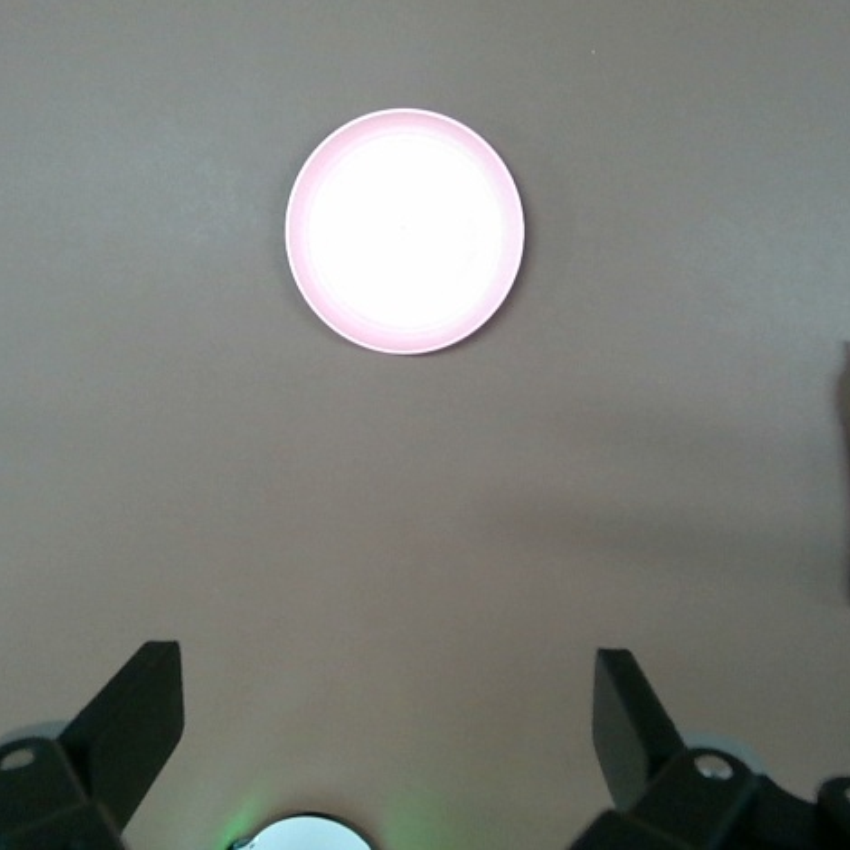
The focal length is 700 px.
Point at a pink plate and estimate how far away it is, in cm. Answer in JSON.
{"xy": [404, 216], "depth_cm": 59.4}
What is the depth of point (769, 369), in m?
0.61
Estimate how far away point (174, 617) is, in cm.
67.3
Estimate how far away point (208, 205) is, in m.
0.60
